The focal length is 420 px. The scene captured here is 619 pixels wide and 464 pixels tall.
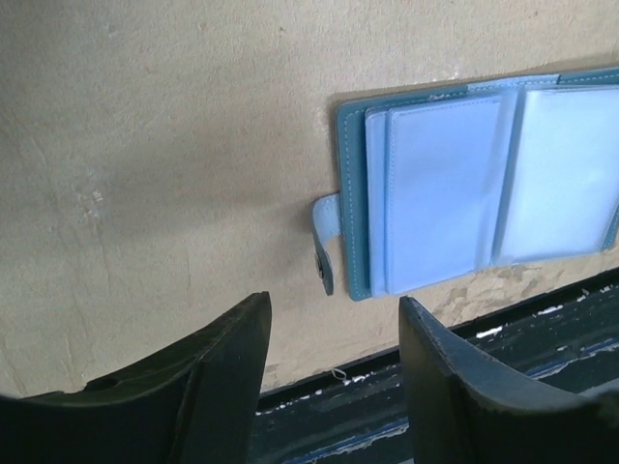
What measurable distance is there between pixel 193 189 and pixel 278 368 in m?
0.120

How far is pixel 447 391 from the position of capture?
0.069 metres

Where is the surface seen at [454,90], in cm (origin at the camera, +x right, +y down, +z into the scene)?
(6.0, -5.9, 16.7)

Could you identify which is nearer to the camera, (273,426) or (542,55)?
(542,55)

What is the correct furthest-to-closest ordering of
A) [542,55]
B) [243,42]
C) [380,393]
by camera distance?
[380,393], [542,55], [243,42]

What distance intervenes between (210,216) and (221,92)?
0.052 m

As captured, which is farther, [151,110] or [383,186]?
[383,186]

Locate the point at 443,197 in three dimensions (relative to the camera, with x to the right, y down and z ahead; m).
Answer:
(0.063, -0.016, 0.188)

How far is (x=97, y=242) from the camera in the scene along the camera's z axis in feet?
0.588

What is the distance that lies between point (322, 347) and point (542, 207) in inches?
5.59

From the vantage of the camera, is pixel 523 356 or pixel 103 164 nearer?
pixel 103 164

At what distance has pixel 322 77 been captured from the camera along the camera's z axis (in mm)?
160

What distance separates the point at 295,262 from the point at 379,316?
0.216ft

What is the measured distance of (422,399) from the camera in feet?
0.303

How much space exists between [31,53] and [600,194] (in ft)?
0.821

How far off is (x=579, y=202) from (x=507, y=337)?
10.8cm

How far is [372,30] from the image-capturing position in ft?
0.506

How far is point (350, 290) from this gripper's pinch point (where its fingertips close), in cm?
6.7

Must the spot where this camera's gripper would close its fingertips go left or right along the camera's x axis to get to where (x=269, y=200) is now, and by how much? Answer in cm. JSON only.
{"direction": "left", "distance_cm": 2.6}

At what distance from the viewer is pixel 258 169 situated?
6.89 inches

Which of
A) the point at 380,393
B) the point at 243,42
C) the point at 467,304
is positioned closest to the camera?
the point at 243,42

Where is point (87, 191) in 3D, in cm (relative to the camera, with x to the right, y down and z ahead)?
(-8.4, -1.5, 16.7)

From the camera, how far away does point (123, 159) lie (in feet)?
0.536

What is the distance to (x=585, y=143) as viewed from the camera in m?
0.185

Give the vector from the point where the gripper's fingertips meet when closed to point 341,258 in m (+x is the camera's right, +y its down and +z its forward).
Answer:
(0.008, -0.012, 0.060)

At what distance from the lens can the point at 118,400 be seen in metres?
0.060

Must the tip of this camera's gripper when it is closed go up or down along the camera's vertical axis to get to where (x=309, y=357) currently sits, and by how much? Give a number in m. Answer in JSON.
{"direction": "down", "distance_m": 0.047}
